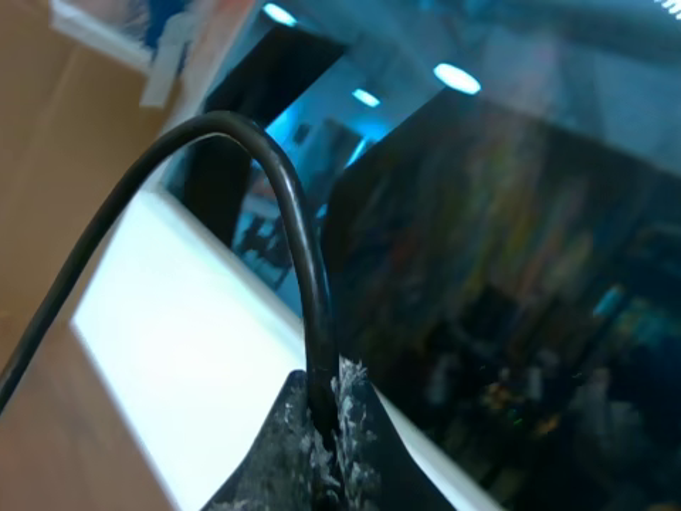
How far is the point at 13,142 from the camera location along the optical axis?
0.798 m

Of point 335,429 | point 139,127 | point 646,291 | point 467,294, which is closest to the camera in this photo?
point 335,429

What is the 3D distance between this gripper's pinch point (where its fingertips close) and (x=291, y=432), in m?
0.028

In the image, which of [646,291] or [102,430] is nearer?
[646,291]

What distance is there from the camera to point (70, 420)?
0.795 meters

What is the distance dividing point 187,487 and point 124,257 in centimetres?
50.0

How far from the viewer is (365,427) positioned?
7.0 centimetres

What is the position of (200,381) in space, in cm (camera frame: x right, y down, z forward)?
(-24.6, 22.0, 79.5)

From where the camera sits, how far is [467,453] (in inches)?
25.07

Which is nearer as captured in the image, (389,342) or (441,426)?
(441,426)

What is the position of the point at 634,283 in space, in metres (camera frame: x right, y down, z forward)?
(0.393, 0.037, 0.633)

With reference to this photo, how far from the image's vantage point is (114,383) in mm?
914

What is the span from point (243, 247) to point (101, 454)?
43.6cm

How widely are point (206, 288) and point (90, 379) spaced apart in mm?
335

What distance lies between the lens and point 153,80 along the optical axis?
3.065ft

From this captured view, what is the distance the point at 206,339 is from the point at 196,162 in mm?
406

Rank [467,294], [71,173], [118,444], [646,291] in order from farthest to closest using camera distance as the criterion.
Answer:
[71,173], [118,444], [467,294], [646,291]

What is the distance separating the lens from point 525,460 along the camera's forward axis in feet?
1.997

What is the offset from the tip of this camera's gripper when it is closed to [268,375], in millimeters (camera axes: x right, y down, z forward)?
(-109, 155, 627)

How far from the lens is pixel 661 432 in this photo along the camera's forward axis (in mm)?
562

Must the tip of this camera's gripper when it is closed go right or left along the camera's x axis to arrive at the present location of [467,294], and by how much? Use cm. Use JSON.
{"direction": "right", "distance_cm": 19.8}

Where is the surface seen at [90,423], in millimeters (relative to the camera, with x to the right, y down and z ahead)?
(-457, 307, 813)

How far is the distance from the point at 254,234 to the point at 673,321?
0.651 m

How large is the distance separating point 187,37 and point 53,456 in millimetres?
829

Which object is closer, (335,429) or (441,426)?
(335,429)

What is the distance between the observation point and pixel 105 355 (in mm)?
947

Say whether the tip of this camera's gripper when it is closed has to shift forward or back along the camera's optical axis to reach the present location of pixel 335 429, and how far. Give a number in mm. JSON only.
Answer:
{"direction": "back", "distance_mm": 24}
